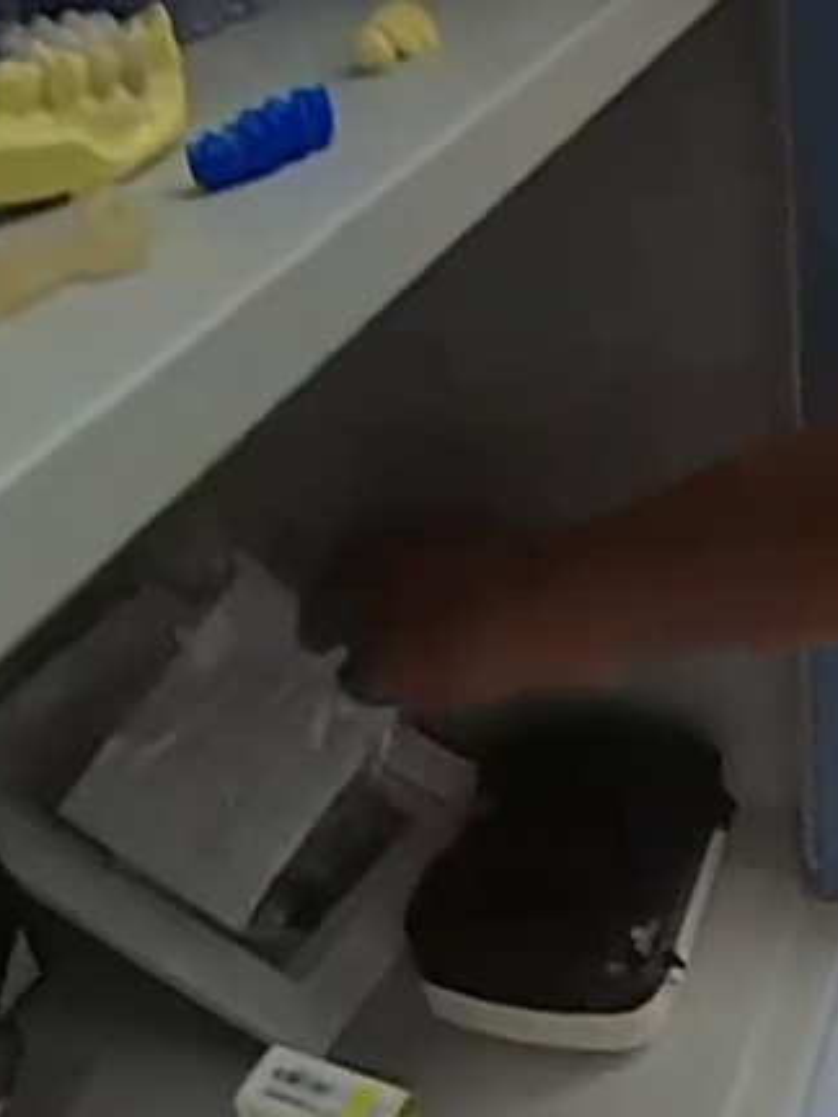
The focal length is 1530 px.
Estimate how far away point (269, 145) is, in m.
0.275
